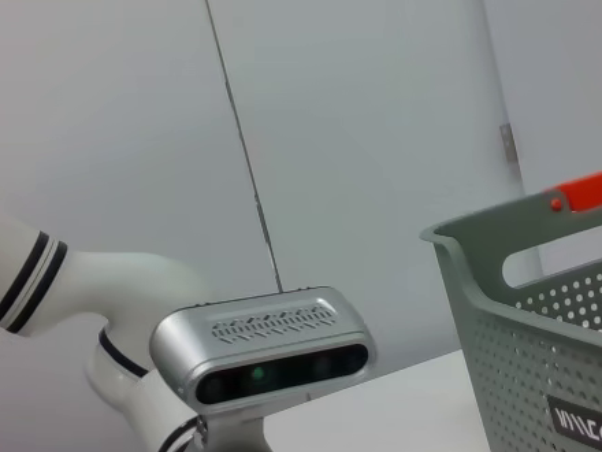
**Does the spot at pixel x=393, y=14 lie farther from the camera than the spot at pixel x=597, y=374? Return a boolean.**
true

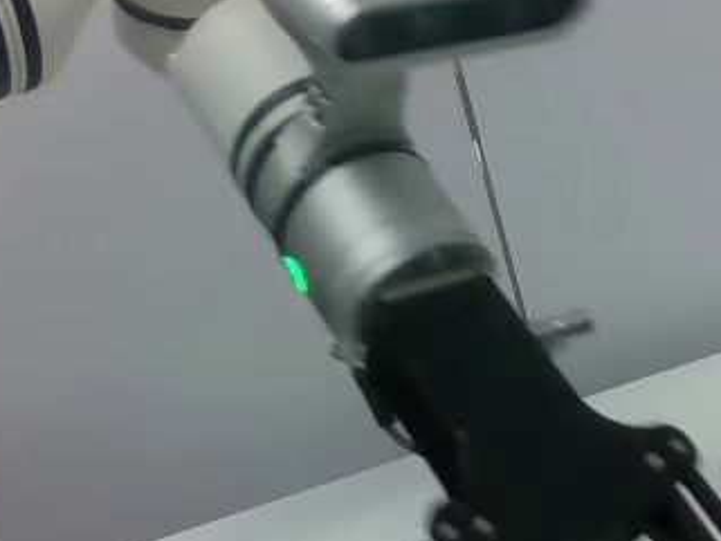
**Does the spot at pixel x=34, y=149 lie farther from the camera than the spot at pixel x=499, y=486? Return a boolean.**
true

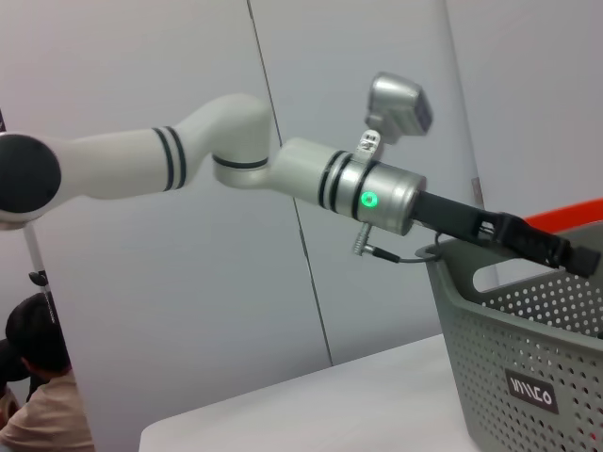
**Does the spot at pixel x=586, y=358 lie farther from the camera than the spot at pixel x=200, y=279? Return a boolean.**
false

